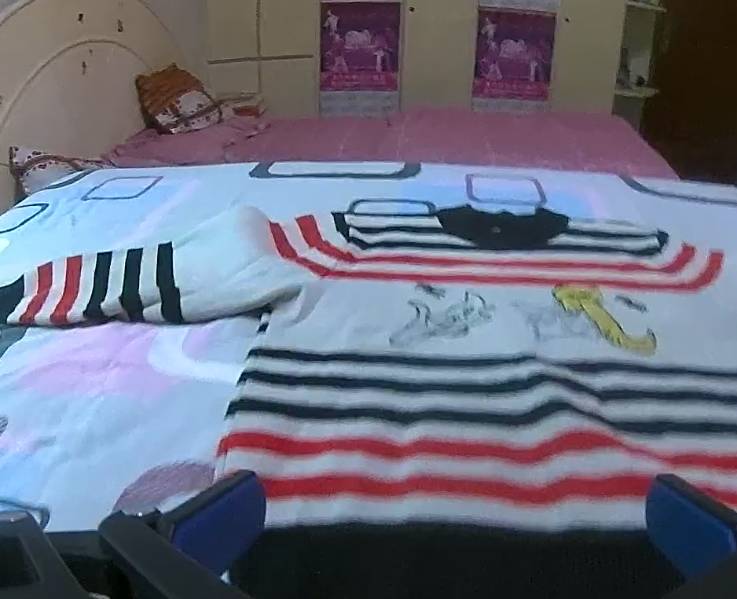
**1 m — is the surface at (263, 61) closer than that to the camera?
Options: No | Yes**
No

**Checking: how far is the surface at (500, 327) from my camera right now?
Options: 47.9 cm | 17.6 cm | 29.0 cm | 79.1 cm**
47.9 cm

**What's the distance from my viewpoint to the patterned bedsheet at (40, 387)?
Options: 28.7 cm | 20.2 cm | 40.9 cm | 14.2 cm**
40.9 cm

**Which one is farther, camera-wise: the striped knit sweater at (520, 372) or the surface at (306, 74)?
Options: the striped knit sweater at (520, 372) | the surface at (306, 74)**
the surface at (306, 74)

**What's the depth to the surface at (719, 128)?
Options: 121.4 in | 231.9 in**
121.4 in

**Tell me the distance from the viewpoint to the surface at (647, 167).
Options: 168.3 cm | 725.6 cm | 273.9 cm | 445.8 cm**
168.3 cm

